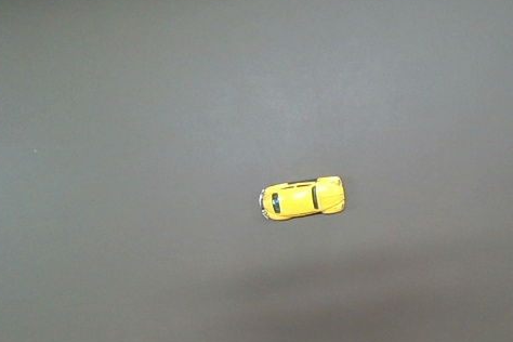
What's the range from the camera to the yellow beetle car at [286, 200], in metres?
0.533
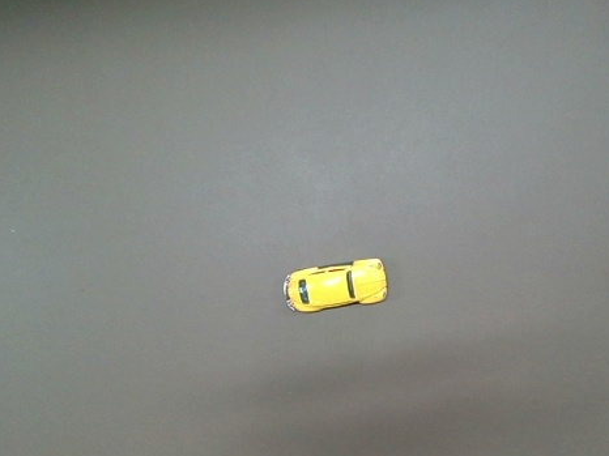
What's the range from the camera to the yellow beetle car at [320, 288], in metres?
0.533
